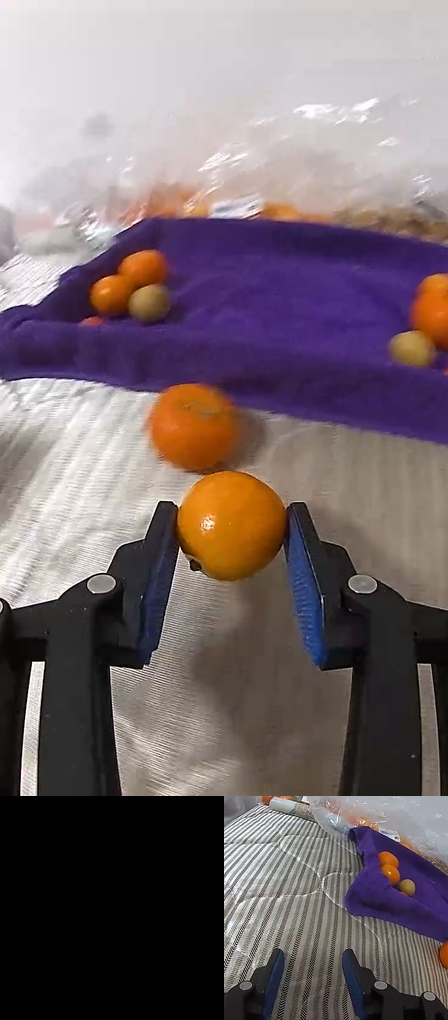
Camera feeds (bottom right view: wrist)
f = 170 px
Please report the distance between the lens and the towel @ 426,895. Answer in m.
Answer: 0.29 m.
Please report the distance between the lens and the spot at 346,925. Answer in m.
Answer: 0.17 m.
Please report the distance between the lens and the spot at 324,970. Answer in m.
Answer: 0.13 m.
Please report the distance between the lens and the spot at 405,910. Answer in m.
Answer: 0.19 m.
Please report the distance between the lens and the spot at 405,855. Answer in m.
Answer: 0.34 m.
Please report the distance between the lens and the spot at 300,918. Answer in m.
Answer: 0.15 m.
